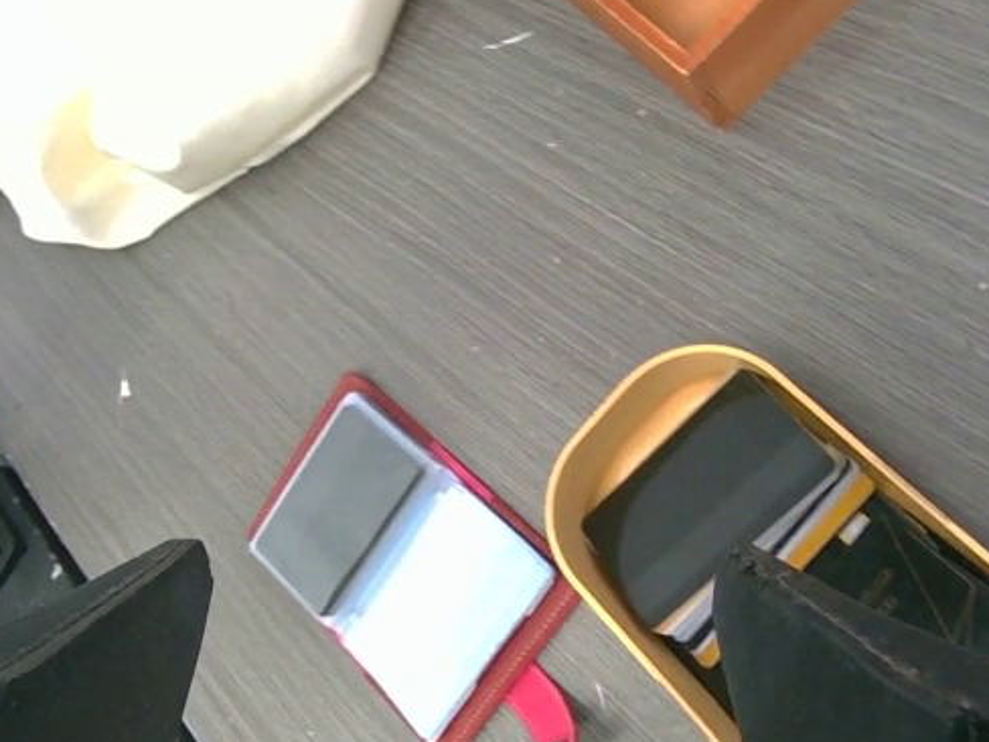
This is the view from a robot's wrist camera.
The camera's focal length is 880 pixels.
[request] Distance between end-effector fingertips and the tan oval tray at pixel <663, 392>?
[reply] ~7.6 inches
